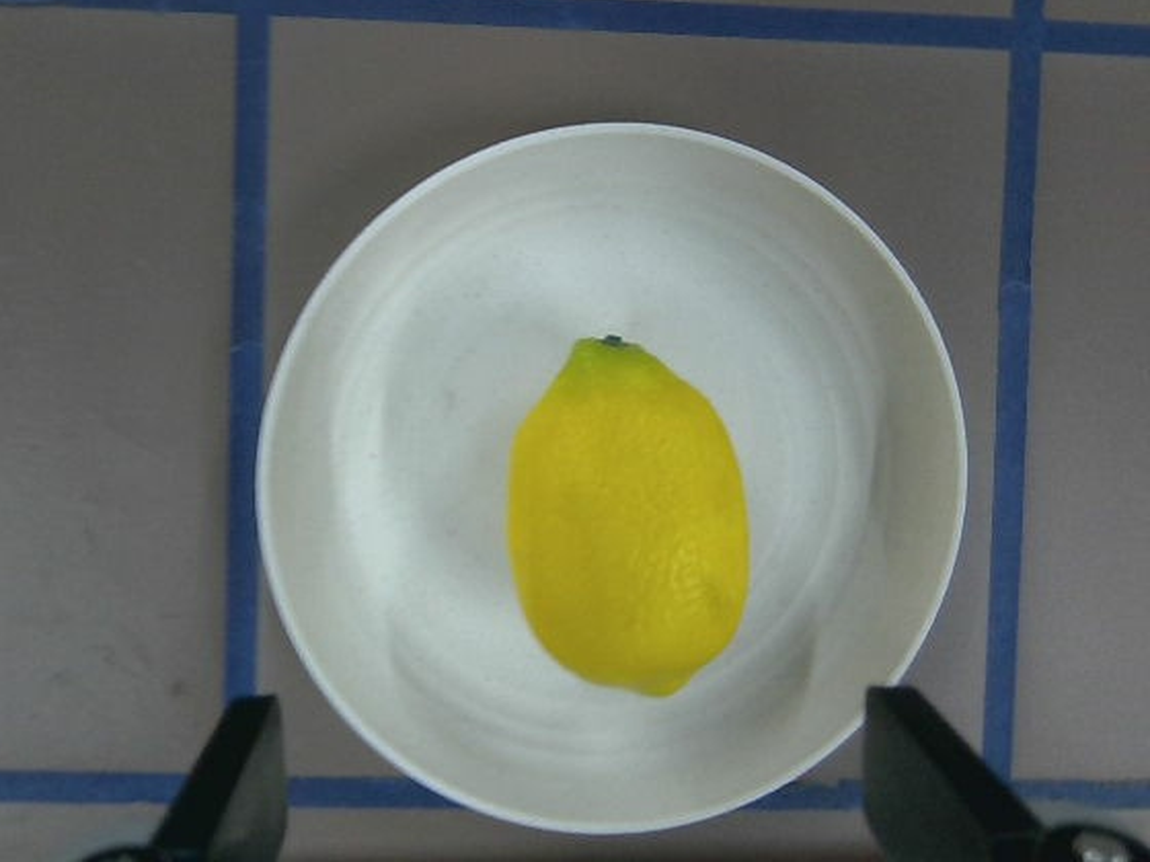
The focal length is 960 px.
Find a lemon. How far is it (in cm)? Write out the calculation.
Location: (627, 512)
Opposite edges: (628, 343), (628, 688)
Apparent span = 688 − 343 = 345 px
Actual span ≈ 8.6 cm
Depth = focal length × actual span / apparent span = 960 × 8.6 / 345 = 23.9 cm
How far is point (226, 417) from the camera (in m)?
0.284
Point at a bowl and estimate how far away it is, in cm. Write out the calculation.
Location: (668, 237)
Opposite edges: (257, 478), (964, 478)
Apparent span = 964 − 257 = 707 px
Actual span ≈ 19.5 cm
Depth = focal length × actual span / apparent span = 960 × 19.5 / 707 = 26.5 cm
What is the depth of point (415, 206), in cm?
25.6
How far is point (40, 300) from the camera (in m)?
0.279
